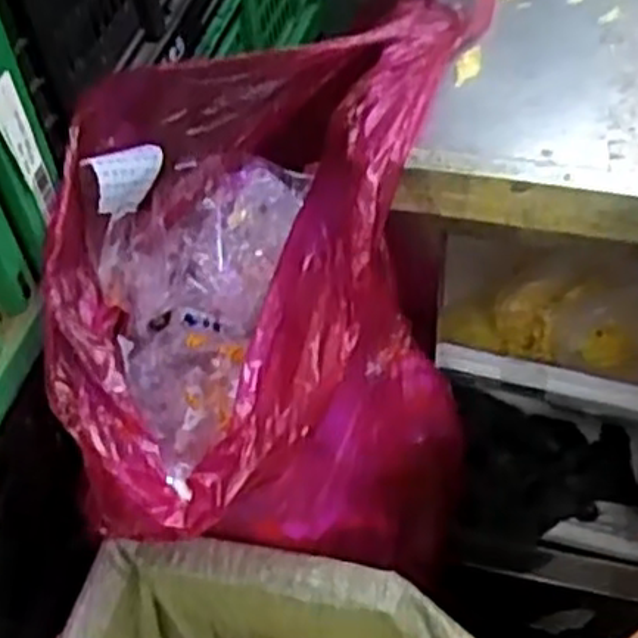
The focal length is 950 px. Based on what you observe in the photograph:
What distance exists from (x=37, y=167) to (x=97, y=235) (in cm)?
9.2

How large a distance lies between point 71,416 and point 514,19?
1.383ft

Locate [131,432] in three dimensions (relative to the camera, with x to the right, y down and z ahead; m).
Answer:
(-0.118, 0.071, 0.598)

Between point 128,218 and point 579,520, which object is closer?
point 128,218

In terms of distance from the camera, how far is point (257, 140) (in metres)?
0.736

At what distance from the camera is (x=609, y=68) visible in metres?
0.653

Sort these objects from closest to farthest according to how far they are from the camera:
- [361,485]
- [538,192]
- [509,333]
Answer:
[538,192] → [361,485] → [509,333]

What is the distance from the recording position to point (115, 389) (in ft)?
1.930

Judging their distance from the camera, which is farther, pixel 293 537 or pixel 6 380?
pixel 293 537

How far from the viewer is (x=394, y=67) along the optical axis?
630mm

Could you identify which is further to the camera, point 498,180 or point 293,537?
point 293,537

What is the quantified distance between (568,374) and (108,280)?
44.8cm

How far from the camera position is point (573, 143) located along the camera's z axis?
603mm

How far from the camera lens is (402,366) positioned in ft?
2.191

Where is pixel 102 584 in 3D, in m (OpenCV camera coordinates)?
(-0.157, 0.192, 0.691)

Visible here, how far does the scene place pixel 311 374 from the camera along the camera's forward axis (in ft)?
1.889

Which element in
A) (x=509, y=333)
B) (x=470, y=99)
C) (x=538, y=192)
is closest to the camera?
(x=538, y=192)

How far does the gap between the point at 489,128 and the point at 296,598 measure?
353mm

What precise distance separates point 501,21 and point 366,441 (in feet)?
1.059

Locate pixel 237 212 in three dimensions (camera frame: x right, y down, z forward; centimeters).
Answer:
(-6.1, -8.0, 71.4)

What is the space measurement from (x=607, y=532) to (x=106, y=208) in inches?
26.18

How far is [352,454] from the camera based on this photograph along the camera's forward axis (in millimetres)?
702

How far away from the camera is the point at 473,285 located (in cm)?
102.7
